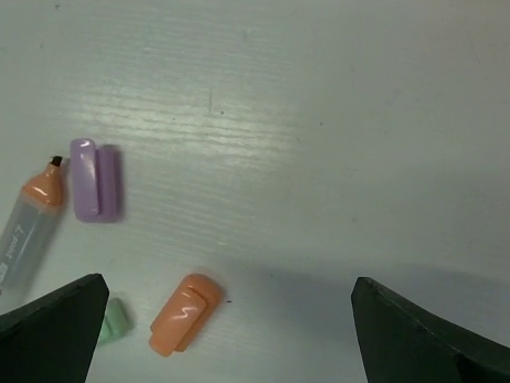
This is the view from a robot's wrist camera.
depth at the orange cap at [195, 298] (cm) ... 23
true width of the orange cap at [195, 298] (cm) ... 2
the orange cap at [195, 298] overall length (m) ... 0.05
